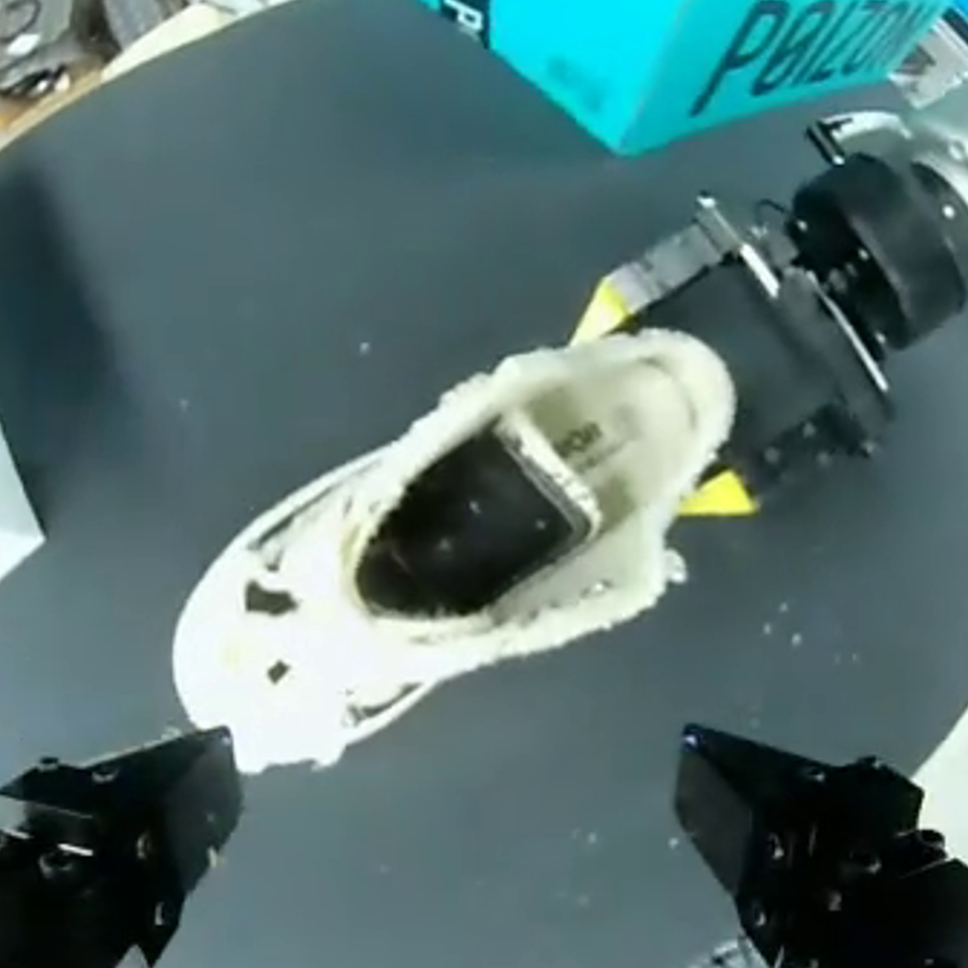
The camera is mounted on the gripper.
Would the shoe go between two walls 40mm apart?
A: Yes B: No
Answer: B: No
